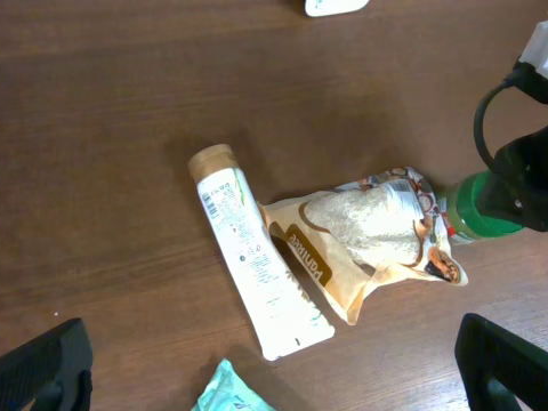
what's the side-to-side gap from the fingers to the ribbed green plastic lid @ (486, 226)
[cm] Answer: 20.0 centimeters right
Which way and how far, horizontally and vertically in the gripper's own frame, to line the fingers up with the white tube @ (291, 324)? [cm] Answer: 1.4 centimeters right / 17.2 centimeters down
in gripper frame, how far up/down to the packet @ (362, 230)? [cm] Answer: 12.0 centimeters down
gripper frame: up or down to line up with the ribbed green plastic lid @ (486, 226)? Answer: down
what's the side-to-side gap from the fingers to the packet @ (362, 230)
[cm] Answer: 9.0 centimeters right
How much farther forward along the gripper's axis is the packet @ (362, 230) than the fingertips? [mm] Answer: around 265 millimeters
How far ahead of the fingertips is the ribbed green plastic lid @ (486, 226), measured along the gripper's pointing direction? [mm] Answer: around 235 millimeters
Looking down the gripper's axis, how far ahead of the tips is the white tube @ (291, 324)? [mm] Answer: around 184 millimeters
